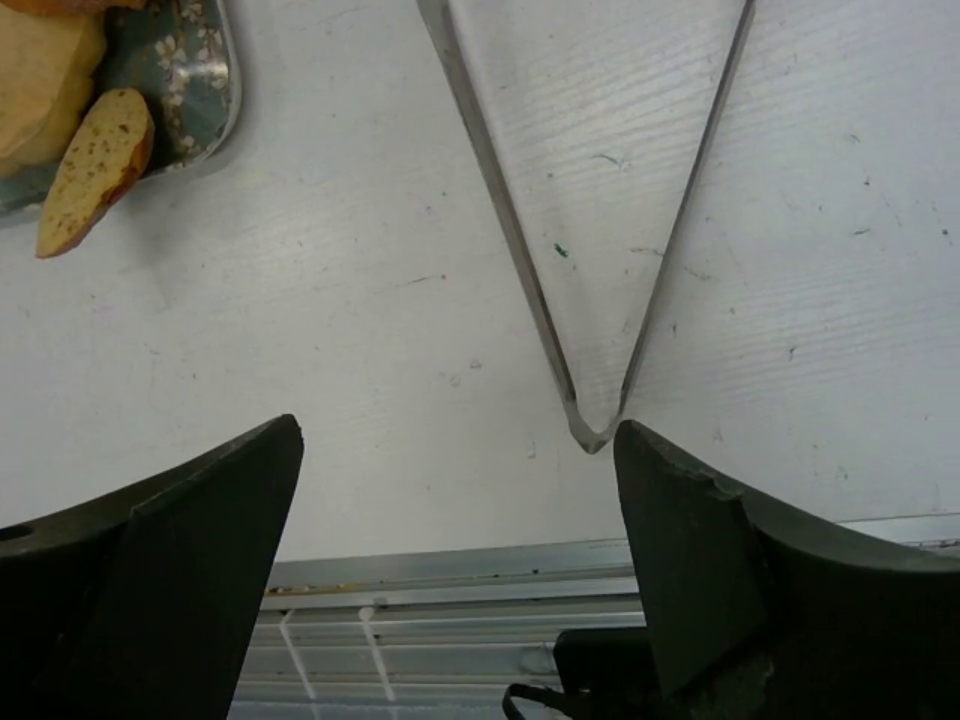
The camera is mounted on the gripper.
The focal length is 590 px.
> Would turning the camera right reduce the error in centring the tray near (168, 48)?
no
> If you pull the tray near (168, 48) toward the centre of the photo, on which side of it are you, right or left?
right
